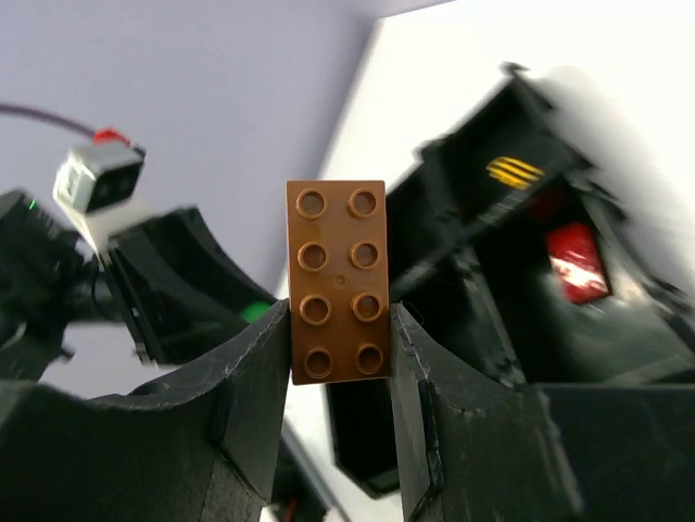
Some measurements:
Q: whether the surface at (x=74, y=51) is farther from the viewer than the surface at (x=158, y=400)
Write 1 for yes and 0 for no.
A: 1
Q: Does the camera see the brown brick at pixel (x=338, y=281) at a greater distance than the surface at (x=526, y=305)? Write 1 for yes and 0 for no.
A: 0
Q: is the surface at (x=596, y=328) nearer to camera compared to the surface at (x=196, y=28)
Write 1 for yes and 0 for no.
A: 1
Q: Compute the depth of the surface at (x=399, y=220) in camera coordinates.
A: 574 millimetres
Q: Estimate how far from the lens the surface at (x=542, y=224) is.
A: 385 millimetres
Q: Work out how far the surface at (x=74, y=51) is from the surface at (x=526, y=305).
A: 671 millimetres
